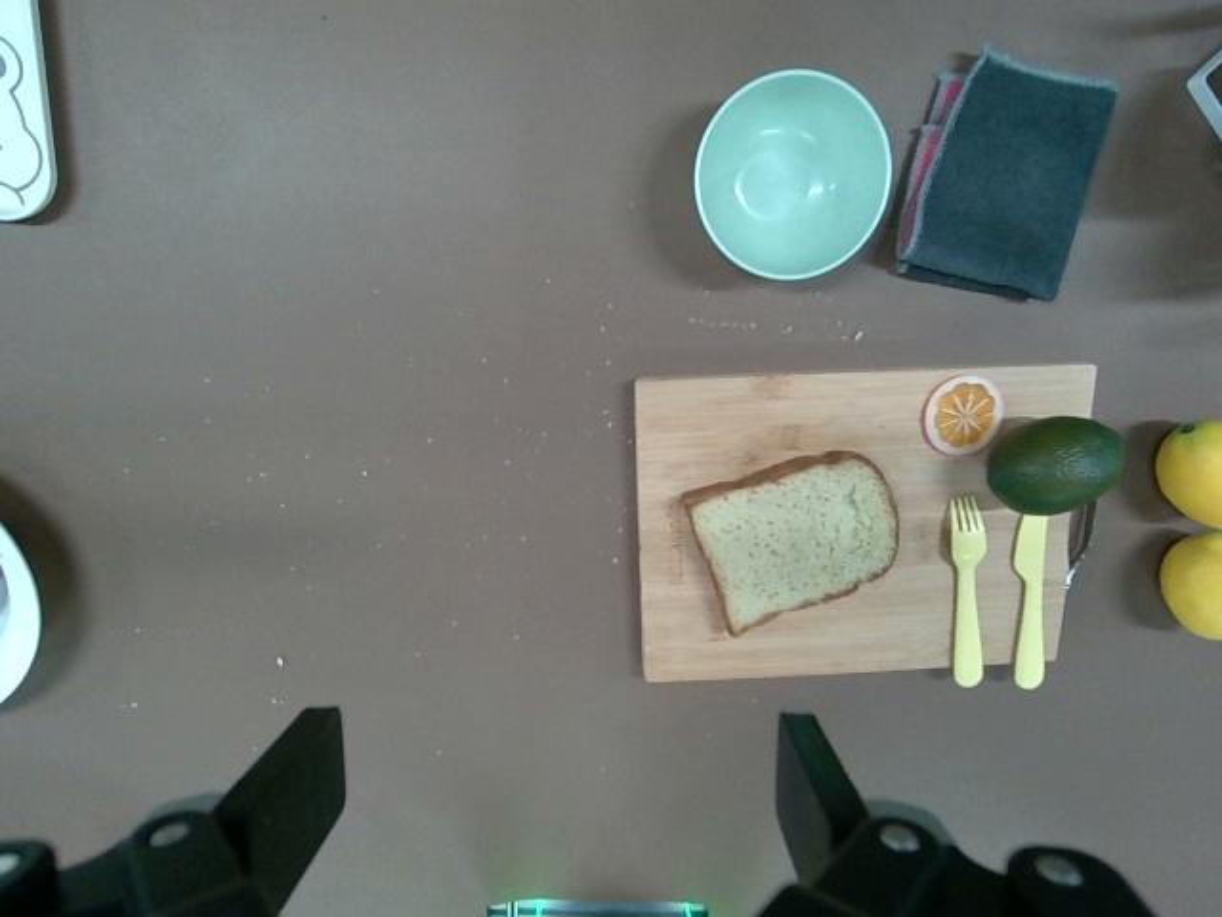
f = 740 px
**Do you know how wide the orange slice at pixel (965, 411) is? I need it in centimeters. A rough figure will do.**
6 centimeters

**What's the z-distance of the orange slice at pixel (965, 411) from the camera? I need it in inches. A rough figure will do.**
20 inches

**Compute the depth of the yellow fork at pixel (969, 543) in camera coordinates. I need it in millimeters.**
538 millimeters

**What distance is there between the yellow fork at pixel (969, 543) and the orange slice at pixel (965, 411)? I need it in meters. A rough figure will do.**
0.10 meters

